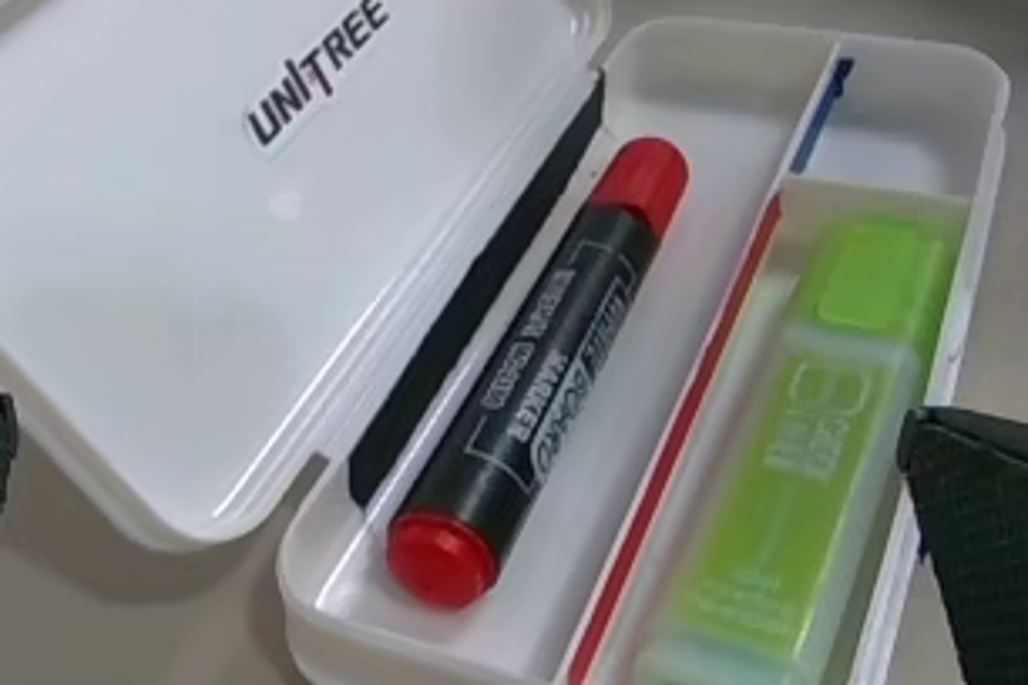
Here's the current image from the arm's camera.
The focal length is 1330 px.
Seen from the camera, the red marker near (542, 374) lies at a depth of 0.228 m.
The z-distance from the camera to the lime-green marker near (797, 461) is 0.206 m.
The breadth of the red marker near (542, 374) is about 0.017 m.
Measured point to point, the lime-green marker near (797, 461) and the red marker near (542, 374) are 0.045 m apart.
